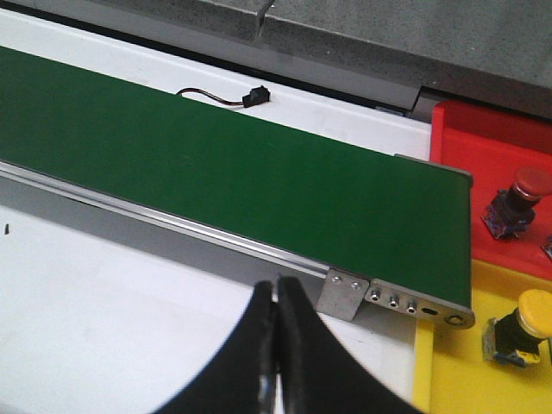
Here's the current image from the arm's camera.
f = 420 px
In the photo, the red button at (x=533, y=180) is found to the right of the gripper.
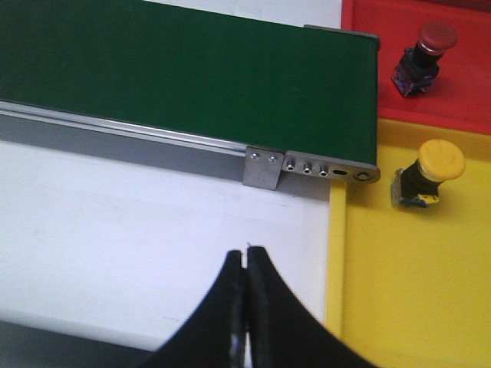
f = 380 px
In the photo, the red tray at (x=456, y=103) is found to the right of the gripper.
